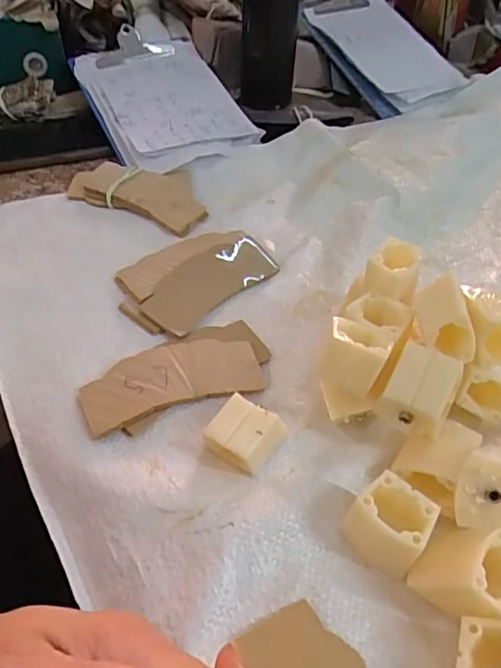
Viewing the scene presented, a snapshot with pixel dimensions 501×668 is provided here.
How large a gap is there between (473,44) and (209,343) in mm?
698

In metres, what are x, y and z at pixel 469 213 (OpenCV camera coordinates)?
(0.208, -0.114, 0.485)

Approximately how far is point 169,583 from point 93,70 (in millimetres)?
531

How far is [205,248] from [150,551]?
239mm

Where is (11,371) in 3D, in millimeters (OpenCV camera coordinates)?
(-155, 24, 332)

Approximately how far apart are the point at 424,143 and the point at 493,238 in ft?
0.470

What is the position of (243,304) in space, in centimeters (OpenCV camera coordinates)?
(-0.6, -2.3, 38.5)

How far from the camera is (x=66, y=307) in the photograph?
1.233 feet

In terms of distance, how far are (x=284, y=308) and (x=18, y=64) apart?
0.427 metres

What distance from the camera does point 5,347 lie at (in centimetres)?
34.2

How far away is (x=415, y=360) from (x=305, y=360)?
0.093 metres

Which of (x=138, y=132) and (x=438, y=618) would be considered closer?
(x=438, y=618)

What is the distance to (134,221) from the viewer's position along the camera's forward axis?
45.7 cm

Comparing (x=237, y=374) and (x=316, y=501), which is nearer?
(x=316, y=501)

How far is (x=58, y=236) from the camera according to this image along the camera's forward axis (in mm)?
438

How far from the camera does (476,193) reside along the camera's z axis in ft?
1.661

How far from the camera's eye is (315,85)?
676 mm

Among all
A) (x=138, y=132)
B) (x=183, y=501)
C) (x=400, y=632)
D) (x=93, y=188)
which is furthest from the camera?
(x=138, y=132)

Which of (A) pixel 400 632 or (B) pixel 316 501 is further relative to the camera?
(B) pixel 316 501

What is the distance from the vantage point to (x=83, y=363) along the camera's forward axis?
336mm

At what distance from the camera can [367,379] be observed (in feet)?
0.907

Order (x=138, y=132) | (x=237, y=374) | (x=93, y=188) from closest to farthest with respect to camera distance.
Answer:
(x=237, y=374) < (x=93, y=188) < (x=138, y=132)

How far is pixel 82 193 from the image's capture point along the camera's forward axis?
18.38 inches
